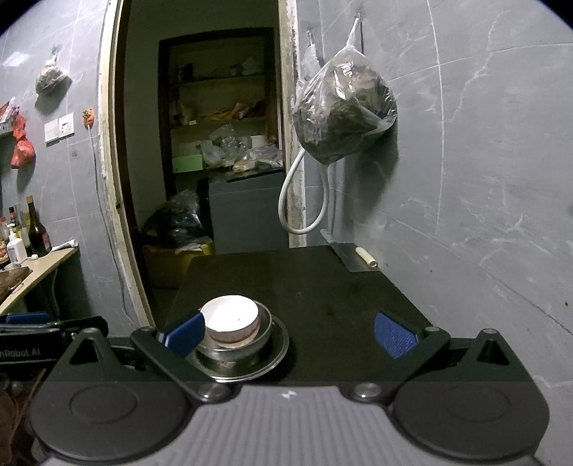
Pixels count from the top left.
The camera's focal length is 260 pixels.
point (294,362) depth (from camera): 0.37 meters
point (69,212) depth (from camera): 0.81 meters
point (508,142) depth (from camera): 0.22 meters
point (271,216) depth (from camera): 1.38 meters
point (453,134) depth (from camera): 0.32 meters
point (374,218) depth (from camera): 0.64 meters
